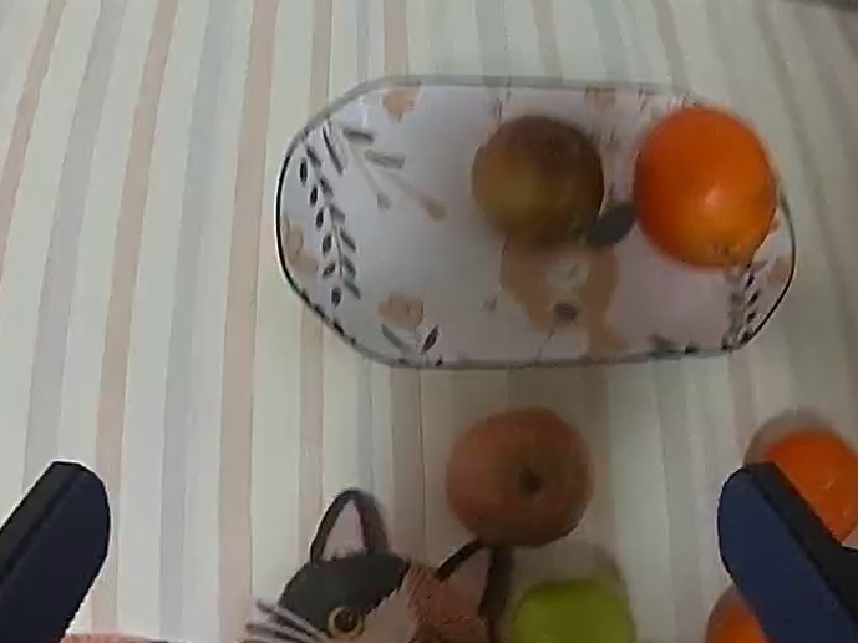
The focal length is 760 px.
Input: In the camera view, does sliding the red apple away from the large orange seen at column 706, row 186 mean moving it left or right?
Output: left
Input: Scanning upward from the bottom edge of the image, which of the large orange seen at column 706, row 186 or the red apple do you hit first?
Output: the red apple
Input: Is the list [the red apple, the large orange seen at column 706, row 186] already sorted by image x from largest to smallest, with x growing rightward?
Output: no
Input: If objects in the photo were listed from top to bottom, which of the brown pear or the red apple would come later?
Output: the red apple
